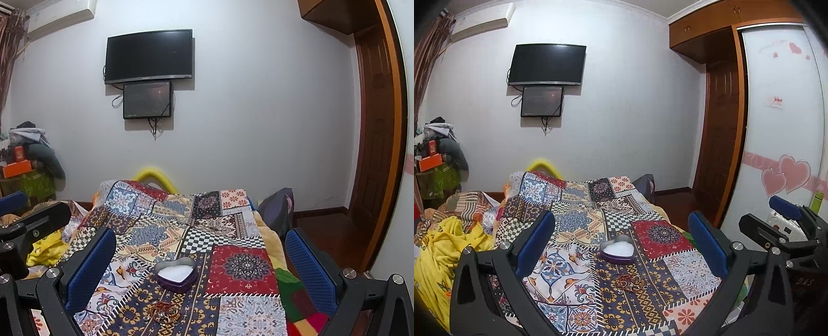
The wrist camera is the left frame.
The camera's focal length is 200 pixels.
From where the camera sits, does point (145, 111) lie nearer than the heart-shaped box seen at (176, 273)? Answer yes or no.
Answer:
No
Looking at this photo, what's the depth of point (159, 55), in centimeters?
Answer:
139.1 cm
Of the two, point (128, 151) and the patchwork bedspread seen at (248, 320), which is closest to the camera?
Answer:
The patchwork bedspread seen at (248, 320)
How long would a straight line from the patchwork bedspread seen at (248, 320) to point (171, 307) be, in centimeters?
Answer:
15.2 cm
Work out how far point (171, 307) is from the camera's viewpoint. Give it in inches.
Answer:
12.8 in
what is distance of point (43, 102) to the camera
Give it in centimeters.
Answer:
142.6 cm
